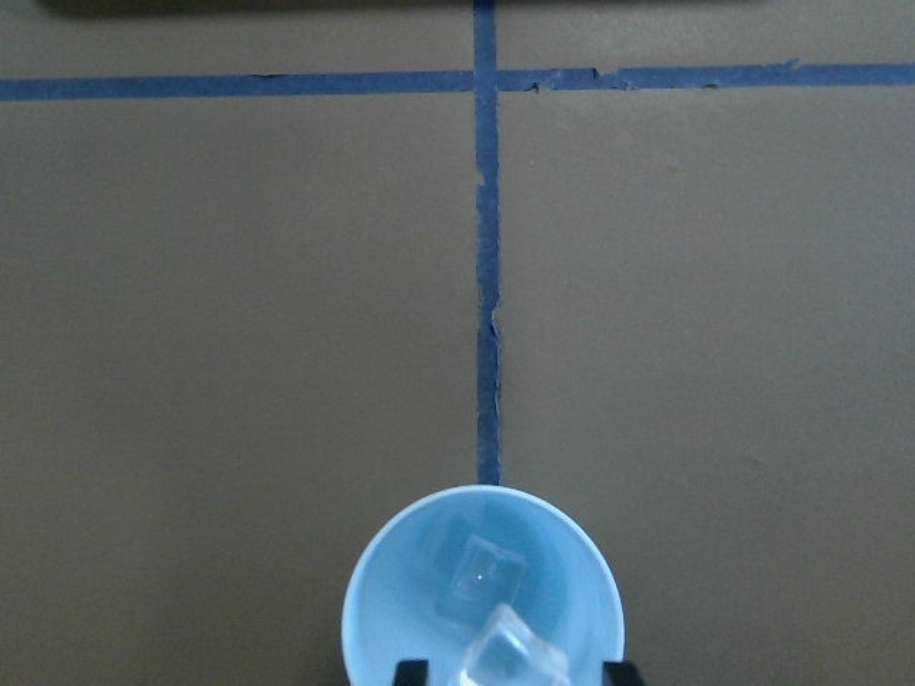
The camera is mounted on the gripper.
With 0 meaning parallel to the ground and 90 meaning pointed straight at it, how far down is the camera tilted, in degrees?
83 degrees

